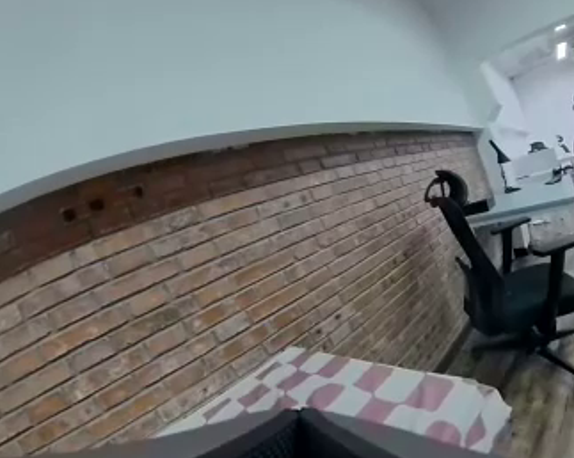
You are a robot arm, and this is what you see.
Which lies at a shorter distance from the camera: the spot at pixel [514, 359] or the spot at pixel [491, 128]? The spot at pixel [514, 359]
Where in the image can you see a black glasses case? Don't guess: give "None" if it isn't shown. None
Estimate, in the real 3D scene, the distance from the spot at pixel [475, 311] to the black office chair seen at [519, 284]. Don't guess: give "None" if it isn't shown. 27.2 cm
